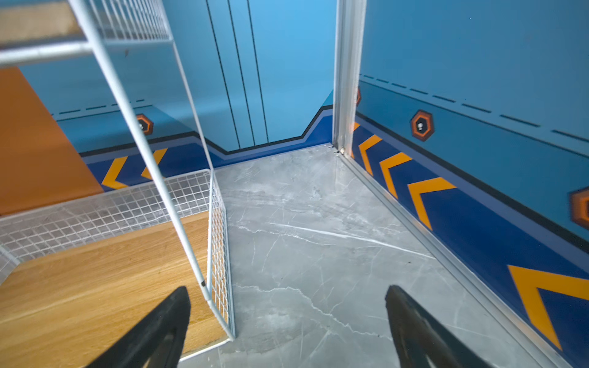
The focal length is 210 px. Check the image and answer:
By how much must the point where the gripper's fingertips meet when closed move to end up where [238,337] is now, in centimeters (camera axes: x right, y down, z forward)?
(-4.9, 10.5, 12.1)

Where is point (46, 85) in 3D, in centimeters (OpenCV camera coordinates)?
(-42.4, -15.2, 36.3)

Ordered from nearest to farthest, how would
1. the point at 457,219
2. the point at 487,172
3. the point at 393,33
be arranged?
the point at 487,172 < the point at 457,219 < the point at 393,33

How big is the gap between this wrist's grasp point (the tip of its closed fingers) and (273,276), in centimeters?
18.3

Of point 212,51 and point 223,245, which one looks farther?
point 212,51

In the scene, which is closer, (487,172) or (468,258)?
(487,172)

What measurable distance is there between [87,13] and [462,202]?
391mm

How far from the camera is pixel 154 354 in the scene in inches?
2.98

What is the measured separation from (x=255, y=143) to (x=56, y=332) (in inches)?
16.45

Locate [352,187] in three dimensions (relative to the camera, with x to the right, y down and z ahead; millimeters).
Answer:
(122, 16, 386)

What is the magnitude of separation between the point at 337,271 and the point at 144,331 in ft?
0.76

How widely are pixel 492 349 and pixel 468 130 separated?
220mm

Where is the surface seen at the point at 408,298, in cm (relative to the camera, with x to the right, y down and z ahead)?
(4.7, 4.4, 8.0)

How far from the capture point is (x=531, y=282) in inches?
8.98

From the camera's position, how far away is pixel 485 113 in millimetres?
240

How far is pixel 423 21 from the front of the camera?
294 mm

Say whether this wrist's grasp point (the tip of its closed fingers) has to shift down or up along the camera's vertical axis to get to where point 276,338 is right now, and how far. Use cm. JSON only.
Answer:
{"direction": "down", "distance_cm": 10.3}

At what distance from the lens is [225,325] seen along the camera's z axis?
0.19 meters

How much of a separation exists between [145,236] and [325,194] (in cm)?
29.9

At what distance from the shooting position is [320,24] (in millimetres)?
430

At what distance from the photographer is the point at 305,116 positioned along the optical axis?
523 millimetres

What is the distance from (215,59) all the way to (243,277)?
380 millimetres

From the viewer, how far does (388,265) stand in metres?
0.26

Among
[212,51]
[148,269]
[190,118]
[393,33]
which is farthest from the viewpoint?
[190,118]

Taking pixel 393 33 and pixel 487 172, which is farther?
pixel 393 33

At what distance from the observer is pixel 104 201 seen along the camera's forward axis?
0.42 metres

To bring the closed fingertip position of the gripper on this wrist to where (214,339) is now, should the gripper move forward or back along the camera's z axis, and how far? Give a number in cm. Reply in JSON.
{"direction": "forward", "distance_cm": 10.9}
